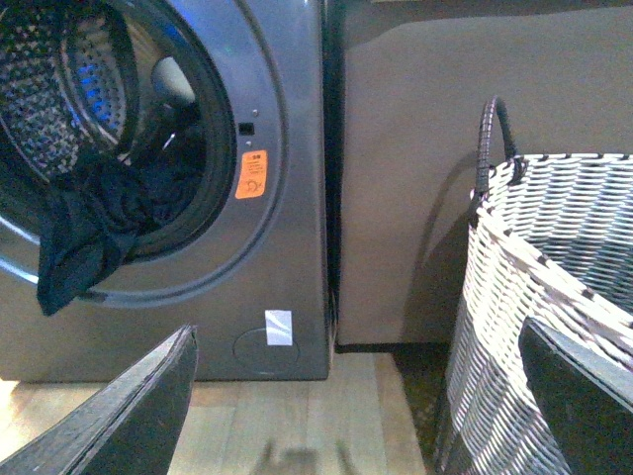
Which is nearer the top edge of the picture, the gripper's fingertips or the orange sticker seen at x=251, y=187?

the orange sticker seen at x=251, y=187

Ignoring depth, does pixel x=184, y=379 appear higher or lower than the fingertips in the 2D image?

lower

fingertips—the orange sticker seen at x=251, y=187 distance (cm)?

33.0 centimetres

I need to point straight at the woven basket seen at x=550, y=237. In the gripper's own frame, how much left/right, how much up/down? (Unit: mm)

right: 249 millimetres, down: 142 millimetres

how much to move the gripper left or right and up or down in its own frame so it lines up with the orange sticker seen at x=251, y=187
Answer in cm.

left: 7.7 centimetres, down: 8.7 centimetres

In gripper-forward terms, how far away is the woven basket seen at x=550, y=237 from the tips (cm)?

30.3 centimetres

